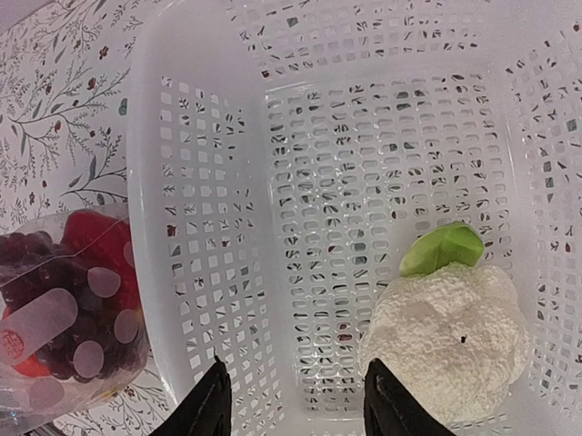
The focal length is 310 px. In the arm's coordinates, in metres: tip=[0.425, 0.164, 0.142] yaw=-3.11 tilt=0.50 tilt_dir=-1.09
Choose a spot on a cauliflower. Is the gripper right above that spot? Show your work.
Cauliflower: at (447, 331)
Going straight down, the gripper lands at: (336, 288)
Offset right in the picture ≈ 0.066 m
Offset up in the picture ≈ -0.008 m
Picture right, in the arm's axes = (cos(yaw), sin(yaw)) = (cos(-3.11), sin(-3.11)) = (-1.000, -0.032)
Picture up, in the arm's axes = (-sin(yaw), cos(yaw)) = (0.032, -1.000)
Move = offset right * picture right + offset up * picture up = 0.066 * (-1.000, -0.032) + (-0.008) * (0.032, -1.000) = (-0.066, 0.006) m
New position = tip + move = (0.425, 0.164) + (-0.066, 0.006) = (0.359, 0.170) m
Length of the move = sqrt((-0.066)^2 + 0.006^2) = 0.066 m
Lined up (within 0.02 m)? 0.066 >= 0.02, so no
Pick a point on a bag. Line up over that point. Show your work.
Bag: at (74, 338)
Going straight down, the gripper lands at: (336, 288)
Offset right in the picture ≈ -0.155 m
Offset up in the picture ≈ -0.023 m
Picture right, in the arm's axes = (cos(yaw), sin(yaw)) = (cos(-3.11), sin(-3.11)) = (-1.000, -0.032)
Picture up, in the arm's axes = (-sin(yaw), cos(yaw)) = (0.032, -1.000)
Move = offset right * picture right + offset up * picture up = -0.155 * (-1.000, -0.032) + (-0.023) * (0.032, -1.000) = (0.154, 0.028) m
New position = tip + move = (0.425, 0.164) + (0.154, 0.028) = (0.579, 0.192) m
Length of the move = sqrt(0.154^2 + 0.028^2) = 0.157 m
Lined up already (within 0.02 m)? 0.157 >= 0.02, so no
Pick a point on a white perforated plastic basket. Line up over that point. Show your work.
White perforated plastic basket: at (300, 149)
Going straight down, the gripper lands at: (336, 288)
Offset right in the picture ≈ -0.024 m
Offset up in the picture ≈ 0.104 m
Picture right, in the arm's axes = (cos(yaw), sin(yaw)) = (cos(-3.11), sin(-3.11)) = (-1.000, -0.032)
Picture up, in the arm's axes = (-sin(yaw), cos(yaw)) = (0.032, -1.000)
Move = offset right * picture right + offset up * picture up = -0.024 * (-1.000, -0.032) + 0.104 * (0.032, -1.000) = (0.027, -0.103) m
New position = tip + move = (0.425, 0.164) + (0.027, -0.103) = (0.452, 0.061) m
Length of the move = sqrt(0.027^2 + (-0.103)^2) = 0.106 m
Lined up already (within 0.02 m)? 0.106 >= 0.02, so no
